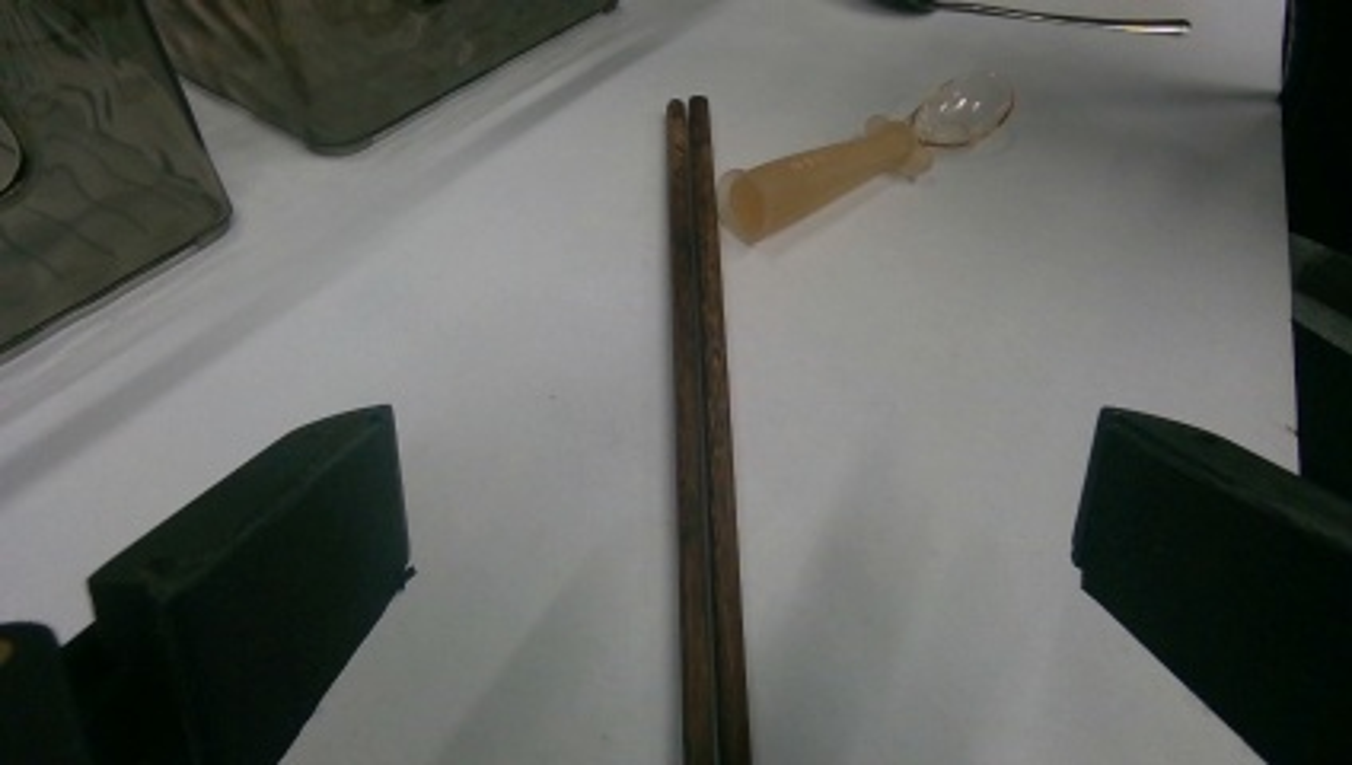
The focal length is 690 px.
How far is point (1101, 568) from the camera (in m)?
0.075
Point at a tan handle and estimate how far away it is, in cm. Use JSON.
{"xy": [776, 192], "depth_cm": 19.1}
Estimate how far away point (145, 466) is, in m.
0.133
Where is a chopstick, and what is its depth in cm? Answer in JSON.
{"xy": [715, 718], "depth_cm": 11.7}
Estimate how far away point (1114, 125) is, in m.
0.276
